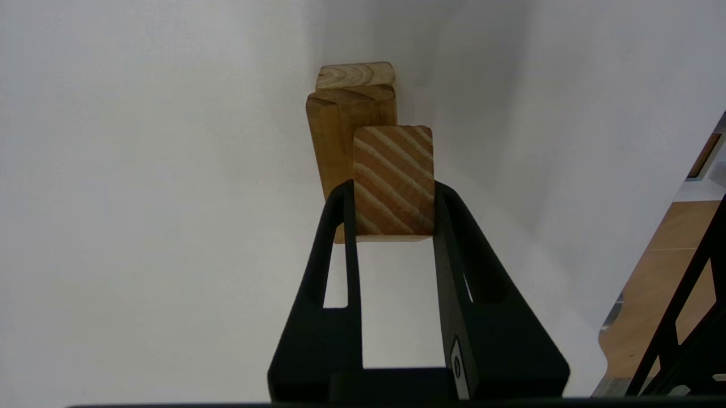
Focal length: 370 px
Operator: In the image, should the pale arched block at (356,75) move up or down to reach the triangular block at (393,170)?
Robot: down
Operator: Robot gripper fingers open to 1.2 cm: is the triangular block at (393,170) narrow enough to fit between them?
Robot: No
